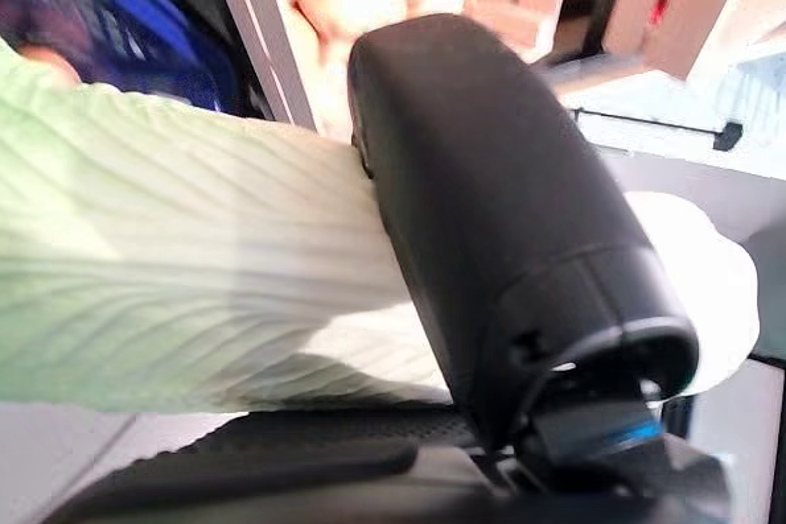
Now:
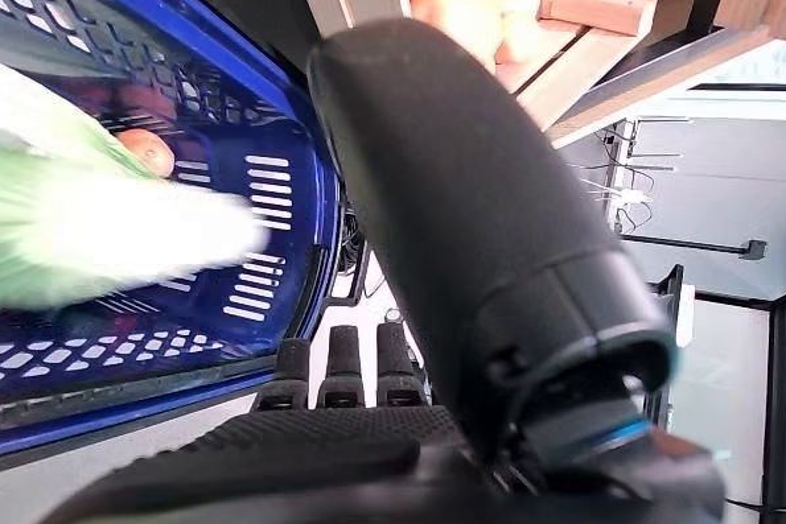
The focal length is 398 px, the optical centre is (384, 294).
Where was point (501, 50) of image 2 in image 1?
hidden
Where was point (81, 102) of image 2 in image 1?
out of view
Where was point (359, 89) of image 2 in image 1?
on the gripper
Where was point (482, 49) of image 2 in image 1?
hidden
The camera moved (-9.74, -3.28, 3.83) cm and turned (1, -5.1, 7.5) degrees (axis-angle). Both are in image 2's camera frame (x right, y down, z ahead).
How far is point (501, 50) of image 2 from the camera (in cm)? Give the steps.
Match in image 1: hidden, so can't triangulate
Depth ≈ 47.2 cm
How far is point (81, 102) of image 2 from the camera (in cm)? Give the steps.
Match in image 1: out of view, so can't triangulate
Depth ≈ 40.2 cm
